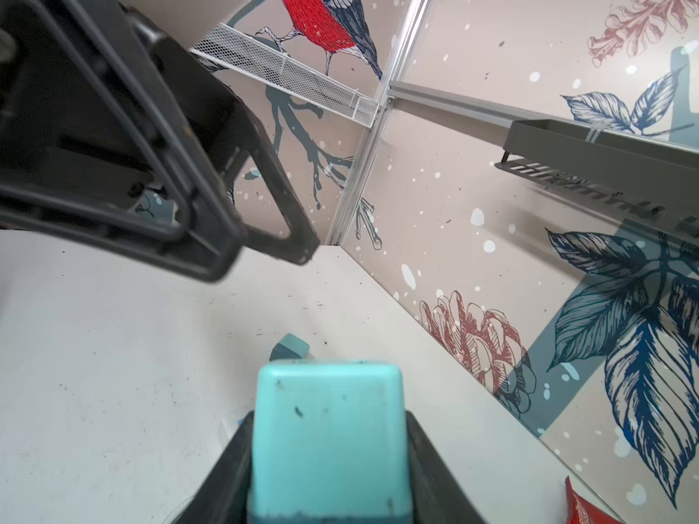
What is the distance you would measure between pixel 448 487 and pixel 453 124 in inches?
28.06

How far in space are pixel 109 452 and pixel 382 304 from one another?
514 millimetres

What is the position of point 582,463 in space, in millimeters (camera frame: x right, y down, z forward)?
(365, 297, 494)

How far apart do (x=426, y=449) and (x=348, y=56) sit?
0.78 meters

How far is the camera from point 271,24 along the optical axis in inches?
22.16

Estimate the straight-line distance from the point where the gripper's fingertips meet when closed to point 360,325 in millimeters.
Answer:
480

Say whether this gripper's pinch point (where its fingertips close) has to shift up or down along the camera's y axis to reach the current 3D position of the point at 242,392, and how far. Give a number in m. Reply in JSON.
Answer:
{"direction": "down", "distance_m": 0.101}

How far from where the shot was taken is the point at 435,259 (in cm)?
69.1

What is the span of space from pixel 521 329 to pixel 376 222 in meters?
0.41

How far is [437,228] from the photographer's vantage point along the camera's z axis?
0.69 metres

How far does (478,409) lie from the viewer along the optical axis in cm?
50.3

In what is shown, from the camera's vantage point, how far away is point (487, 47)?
0.61 meters

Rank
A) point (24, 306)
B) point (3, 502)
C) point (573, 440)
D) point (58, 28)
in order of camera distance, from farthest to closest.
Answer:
point (573, 440) > point (24, 306) > point (3, 502) > point (58, 28)

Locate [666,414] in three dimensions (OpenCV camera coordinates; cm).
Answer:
(43.1, 19.4, 43.4)

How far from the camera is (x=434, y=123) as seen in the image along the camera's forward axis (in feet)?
2.28

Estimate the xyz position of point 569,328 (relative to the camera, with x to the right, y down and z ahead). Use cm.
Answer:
(36.1, 10.2, 51.5)

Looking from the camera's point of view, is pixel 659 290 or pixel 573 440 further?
pixel 573 440

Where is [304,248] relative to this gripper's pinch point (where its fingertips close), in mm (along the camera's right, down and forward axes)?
(-15, -55, 45)

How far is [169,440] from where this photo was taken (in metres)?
0.28

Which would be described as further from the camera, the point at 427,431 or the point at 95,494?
the point at 427,431

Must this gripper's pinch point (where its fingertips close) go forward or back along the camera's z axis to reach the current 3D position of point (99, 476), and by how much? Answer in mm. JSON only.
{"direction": "forward", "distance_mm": 144}

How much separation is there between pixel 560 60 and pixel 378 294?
524mm

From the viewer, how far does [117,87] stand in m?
0.06

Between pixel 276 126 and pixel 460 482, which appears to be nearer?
pixel 460 482

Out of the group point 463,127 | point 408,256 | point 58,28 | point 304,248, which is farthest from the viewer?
point 408,256

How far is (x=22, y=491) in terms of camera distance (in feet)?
0.70

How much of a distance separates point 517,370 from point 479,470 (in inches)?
8.79
